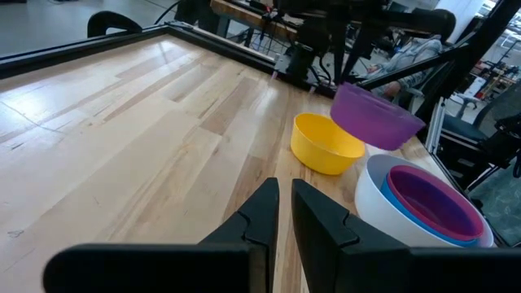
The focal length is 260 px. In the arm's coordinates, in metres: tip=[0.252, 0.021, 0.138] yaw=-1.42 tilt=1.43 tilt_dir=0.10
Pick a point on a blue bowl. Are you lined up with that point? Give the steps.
Blue bowl: at (424, 224)
Spot straight below the gripper: below the picture
Error right in the picture ≈ 0.203 m
Error up in the picture ≈ 0.127 m
Picture right, in the arm's axes = (cos(yaw), sin(yaw)) = (cos(-1.42), sin(-1.42)) = (0.150, -0.989)
Picture up, in the arm's axes = (-sin(yaw), cos(yaw)) = (0.989, 0.150)
Move = error right × picture right + error up × picture up = 0.203 × (0.150, -0.989) + 0.127 × (0.989, 0.150) = (0.156, -0.182) m
Goal = tip + move = (0.252, 0.021) + (0.156, -0.182) = (0.408, -0.161) m
Distance to move = √(0.156² + (-0.182)²) = 0.240 m
Lined up (within 0.02 m)? 0.240 ≥ 0.02, so no
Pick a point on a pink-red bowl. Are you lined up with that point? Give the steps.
Pink-red bowl: at (431, 196)
Spot straight below the gripper: below the picture
Error right in the picture ≈ 0.280 m
Error up in the picture ≈ 0.217 m
Picture right, in the arm's axes = (cos(yaw), sin(yaw)) = (cos(-1.42), sin(-1.42)) = (0.150, -0.989)
Picture up, in the arm's axes = (-sin(yaw), cos(yaw)) = (0.989, 0.150)
Move = error right × picture right + error up × picture up = 0.280 × (0.150, -0.989) + 0.217 × (0.989, 0.150) = (0.257, -0.244) m
Goal = tip + move = (0.252, 0.021) + (0.257, -0.244) = (0.509, -0.223) m
Distance to move = √(0.257² + (-0.244)²) = 0.354 m
Lined up (within 0.02 m)? 0.354 ≥ 0.02, so no
